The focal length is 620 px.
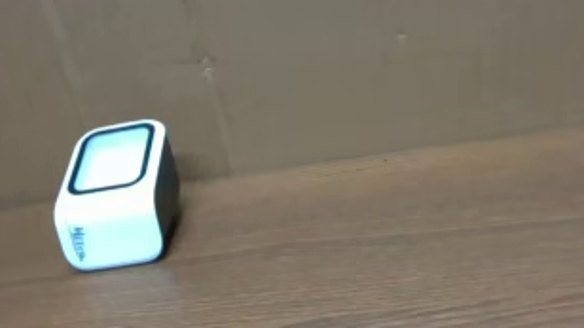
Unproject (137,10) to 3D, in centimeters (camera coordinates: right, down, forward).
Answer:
(-15.0, -14.9, 60.3)

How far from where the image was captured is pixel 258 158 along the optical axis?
25.63 inches

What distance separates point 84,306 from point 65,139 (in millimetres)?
251

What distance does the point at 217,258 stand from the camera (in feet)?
1.660

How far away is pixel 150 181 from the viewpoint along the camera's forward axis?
1.691 ft

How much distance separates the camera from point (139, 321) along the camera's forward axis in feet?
1.456

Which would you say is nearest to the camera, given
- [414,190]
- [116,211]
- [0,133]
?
[116,211]

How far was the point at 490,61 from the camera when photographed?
0.583 metres

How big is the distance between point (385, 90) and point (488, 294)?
0.873 feet

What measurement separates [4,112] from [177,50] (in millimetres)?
212

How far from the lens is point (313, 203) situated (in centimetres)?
56.2

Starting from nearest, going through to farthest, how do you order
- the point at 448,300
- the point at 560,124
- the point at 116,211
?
the point at 448,300 → the point at 116,211 → the point at 560,124

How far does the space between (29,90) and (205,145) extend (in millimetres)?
195

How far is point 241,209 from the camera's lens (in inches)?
22.82

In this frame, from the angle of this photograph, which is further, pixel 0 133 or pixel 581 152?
pixel 0 133

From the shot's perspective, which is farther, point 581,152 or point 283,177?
point 283,177

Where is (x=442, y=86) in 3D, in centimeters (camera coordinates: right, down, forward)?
(14.5, -7.5, 59.7)

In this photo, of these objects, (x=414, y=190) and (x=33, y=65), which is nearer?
(x=414, y=190)

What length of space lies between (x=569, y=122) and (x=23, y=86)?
0.556 metres

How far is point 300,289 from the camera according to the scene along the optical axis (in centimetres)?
44.2

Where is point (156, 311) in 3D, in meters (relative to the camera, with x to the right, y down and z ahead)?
(-0.101, 0.110, 0.452)

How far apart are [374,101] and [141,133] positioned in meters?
0.227

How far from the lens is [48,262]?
1.838 ft
